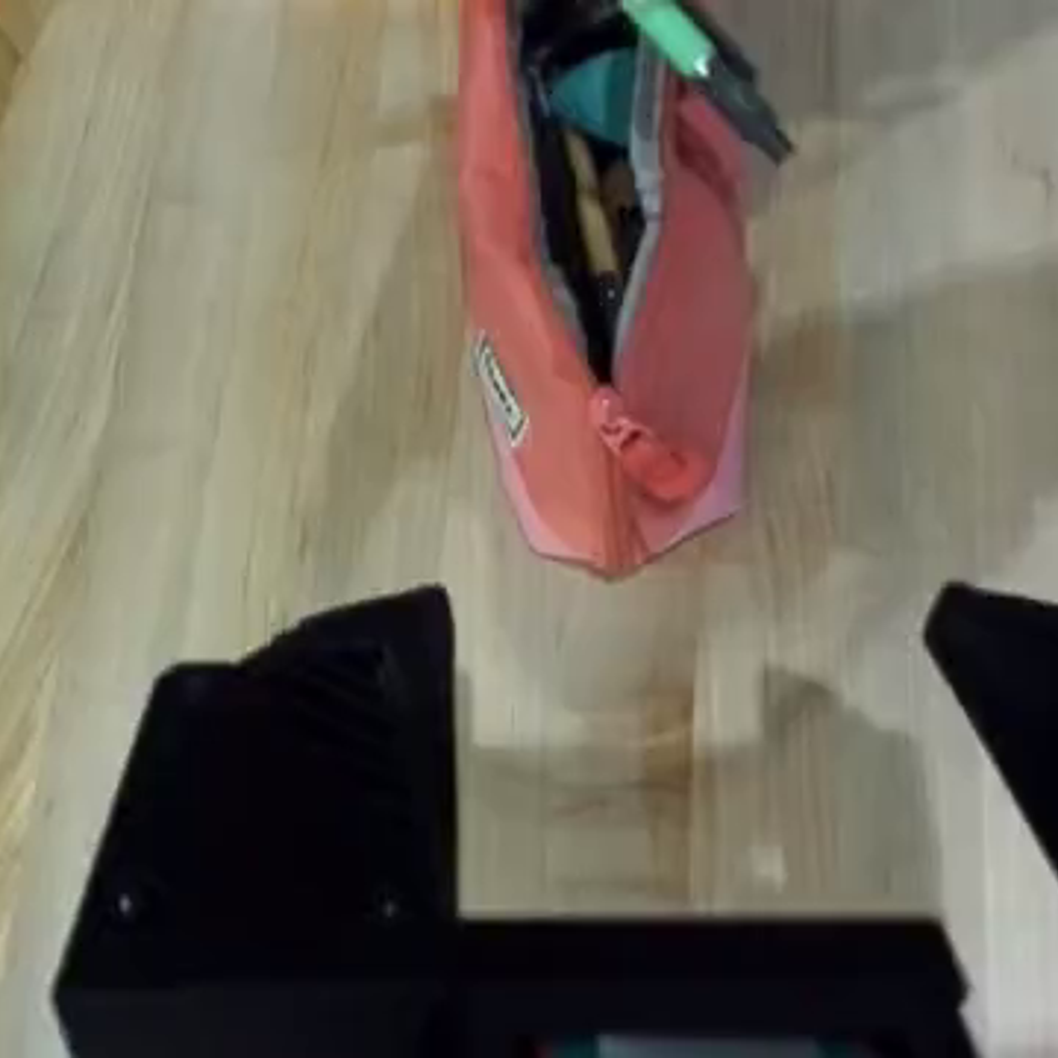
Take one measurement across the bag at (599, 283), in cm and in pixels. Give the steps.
True span ≈ 9.0 cm
Opposite edges: (465, 293), (747, 274)
Span in pixels = √((747 - 465)² + (293 - 274)²) = 283 px
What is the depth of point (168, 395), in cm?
41.6
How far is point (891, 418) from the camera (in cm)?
38.0
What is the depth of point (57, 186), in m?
0.447
